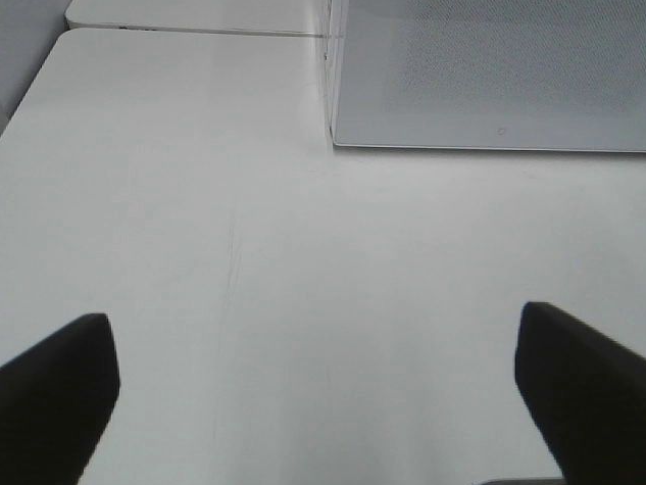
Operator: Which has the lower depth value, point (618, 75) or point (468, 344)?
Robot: Point (468, 344)
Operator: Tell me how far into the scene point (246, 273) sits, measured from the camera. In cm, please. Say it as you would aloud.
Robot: Forty-four centimetres
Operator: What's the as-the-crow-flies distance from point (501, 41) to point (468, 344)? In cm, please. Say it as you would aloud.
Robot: Twenty-seven centimetres
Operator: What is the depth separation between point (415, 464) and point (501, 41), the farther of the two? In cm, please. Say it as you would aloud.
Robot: Ten centimetres
